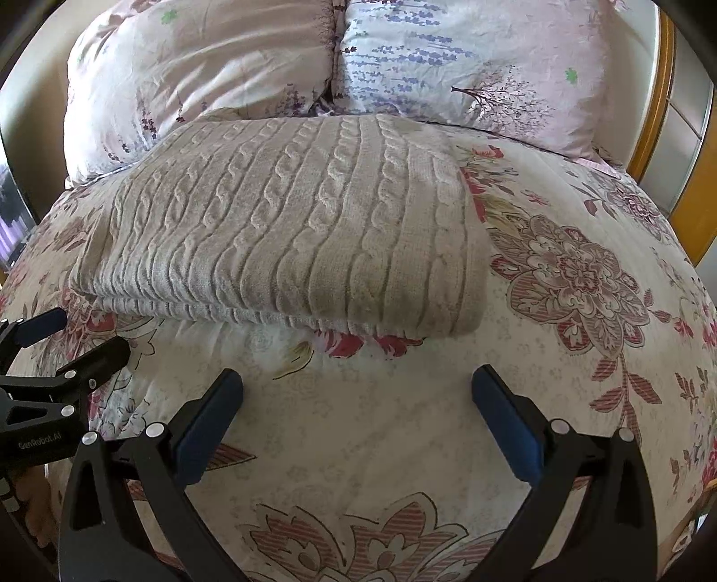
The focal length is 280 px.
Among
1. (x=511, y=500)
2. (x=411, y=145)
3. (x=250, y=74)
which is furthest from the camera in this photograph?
(x=250, y=74)

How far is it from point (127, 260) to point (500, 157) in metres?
0.34

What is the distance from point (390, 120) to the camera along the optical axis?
0.18 meters

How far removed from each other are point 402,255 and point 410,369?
0.150 feet

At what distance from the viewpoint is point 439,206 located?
0.347ft

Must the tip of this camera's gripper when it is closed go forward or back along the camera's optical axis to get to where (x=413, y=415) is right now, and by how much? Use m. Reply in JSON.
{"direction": "back", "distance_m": 0.036}

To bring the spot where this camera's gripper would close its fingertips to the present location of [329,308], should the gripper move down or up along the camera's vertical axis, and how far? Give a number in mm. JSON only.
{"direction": "up", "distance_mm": 31}

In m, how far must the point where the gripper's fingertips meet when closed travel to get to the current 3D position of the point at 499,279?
0.09

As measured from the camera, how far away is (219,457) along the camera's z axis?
0.266 feet

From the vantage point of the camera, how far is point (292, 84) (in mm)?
250

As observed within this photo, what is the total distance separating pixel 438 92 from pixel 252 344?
333 mm

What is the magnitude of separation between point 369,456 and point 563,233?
212mm

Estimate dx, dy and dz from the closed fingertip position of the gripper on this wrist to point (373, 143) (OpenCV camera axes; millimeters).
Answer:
(8, -126, 19)

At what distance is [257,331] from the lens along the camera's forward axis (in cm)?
11.8

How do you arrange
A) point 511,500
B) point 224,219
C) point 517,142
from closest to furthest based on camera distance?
point 511,500, point 224,219, point 517,142

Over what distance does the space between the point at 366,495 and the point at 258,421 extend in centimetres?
4.8

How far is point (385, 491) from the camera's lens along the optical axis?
0.07 meters

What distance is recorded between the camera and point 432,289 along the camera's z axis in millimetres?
84

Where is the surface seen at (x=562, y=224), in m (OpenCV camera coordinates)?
(0.172, -0.057, 0.181)

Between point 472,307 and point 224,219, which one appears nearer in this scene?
point 472,307

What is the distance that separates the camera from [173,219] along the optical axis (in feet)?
0.37

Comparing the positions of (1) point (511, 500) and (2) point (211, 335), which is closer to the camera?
(1) point (511, 500)

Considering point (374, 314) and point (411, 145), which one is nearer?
point (374, 314)

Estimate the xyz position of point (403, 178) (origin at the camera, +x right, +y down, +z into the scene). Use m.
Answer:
(0.021, -0.053, 0.121)

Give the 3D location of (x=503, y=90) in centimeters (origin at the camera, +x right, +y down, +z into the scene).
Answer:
(18.0, -25.0, 23.8)

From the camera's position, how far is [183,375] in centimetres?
10.1

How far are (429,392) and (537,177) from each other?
10.63 inches
